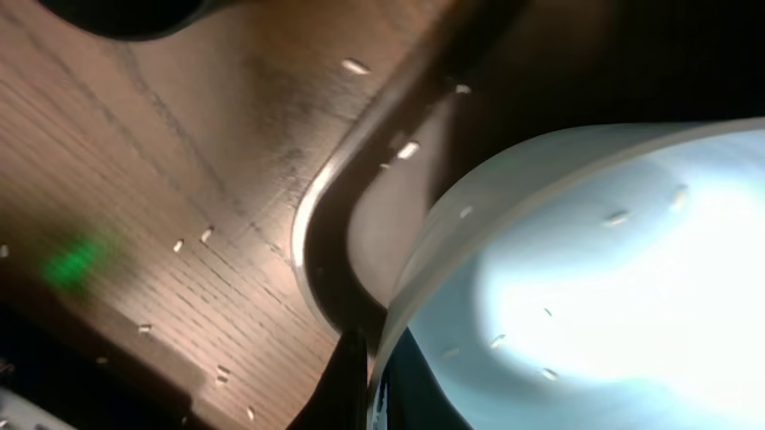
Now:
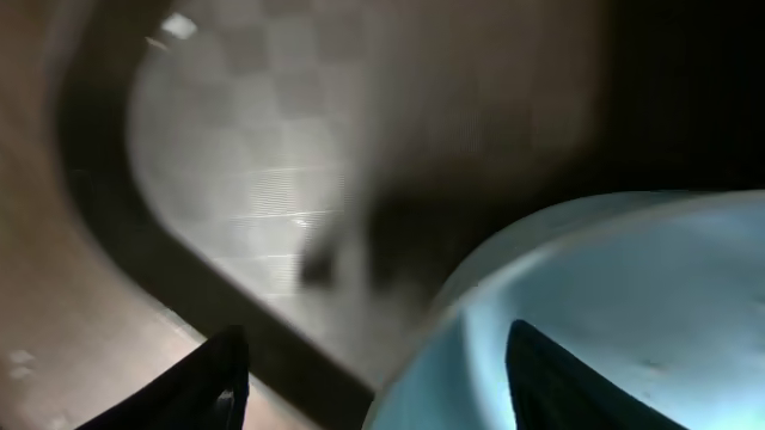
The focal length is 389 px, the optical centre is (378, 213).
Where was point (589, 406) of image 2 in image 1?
on the gripper
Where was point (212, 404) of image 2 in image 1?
on the gripper
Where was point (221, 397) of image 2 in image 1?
on the gripper
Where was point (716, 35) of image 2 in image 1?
out of view
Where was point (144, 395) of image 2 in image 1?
on the gripper
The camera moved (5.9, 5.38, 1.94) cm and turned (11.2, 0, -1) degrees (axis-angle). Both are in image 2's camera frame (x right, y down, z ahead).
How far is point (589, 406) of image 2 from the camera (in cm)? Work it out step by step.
Same point in image 1: it moves with the camera, so can't triangulate
Depth ≈ 6.5 cm
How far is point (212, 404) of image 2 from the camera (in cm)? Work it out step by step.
Same point in image 1: it moves with the camera, so can't triangulate
Depth ≈ 8.3 cm
